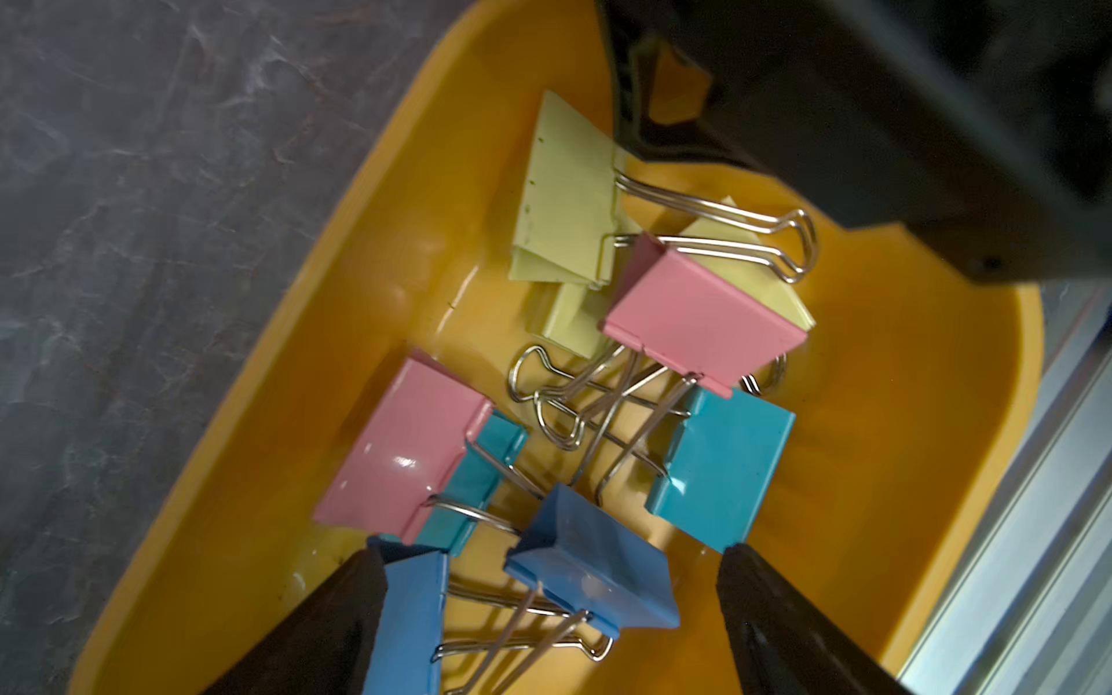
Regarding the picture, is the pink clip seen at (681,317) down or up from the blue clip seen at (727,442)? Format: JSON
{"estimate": "up"}
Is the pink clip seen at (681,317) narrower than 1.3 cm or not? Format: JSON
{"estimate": false}
